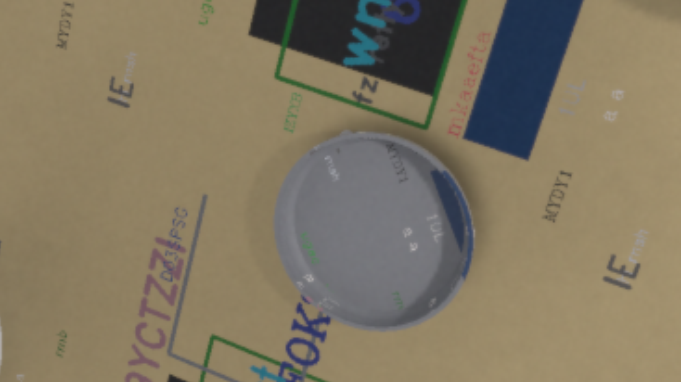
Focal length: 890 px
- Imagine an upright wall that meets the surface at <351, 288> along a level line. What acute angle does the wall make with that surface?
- 90 degrees
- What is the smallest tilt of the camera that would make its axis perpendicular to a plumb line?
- 67 degrees
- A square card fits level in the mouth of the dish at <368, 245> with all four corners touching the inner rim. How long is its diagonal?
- 6.4 centimetres
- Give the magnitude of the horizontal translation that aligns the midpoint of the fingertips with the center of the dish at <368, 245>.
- 3.6 centimetres
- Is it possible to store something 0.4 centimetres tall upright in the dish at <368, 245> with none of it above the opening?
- Yes
